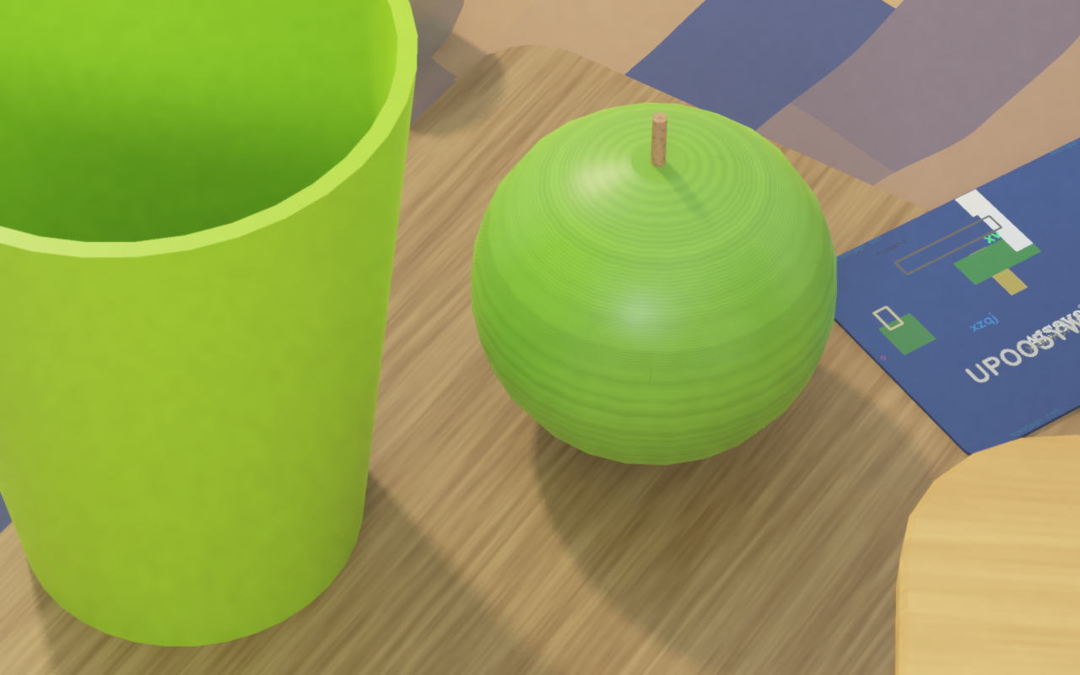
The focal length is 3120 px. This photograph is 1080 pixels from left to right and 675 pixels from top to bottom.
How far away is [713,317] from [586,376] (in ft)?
0.077

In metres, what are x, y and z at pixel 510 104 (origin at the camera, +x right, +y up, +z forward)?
(-0.006, 0.046, 0.619)

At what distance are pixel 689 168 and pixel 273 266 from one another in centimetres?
9.6

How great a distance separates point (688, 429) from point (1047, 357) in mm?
83

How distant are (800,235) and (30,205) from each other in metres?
0.129

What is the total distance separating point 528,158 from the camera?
0.537m

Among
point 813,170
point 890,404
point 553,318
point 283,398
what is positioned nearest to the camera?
point 283,398

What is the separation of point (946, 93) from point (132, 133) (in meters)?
0.178

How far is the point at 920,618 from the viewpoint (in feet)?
1.295

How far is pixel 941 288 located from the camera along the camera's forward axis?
1.913 ft

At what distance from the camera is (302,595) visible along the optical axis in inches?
20.86

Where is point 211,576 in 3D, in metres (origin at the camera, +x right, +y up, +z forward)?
(-0.054, -0.039, 0.511)

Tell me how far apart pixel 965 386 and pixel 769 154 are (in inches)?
2.54

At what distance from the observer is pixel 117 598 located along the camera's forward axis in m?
0.518

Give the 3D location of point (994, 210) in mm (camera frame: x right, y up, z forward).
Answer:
(87, 24, 597)

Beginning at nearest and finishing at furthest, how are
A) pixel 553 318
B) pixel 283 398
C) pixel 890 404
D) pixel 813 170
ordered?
1. pixel 283 398
2. pixel 553 318
3. pixel 890 404
4. pixel 813 170

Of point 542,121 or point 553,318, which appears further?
point 542,121

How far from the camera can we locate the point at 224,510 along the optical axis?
49.7cm

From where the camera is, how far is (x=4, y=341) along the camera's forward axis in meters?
0.464

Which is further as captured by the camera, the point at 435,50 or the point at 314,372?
the point at 435,50

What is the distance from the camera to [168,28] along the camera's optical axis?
51.4 centimetres

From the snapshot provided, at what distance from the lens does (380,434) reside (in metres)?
0.560
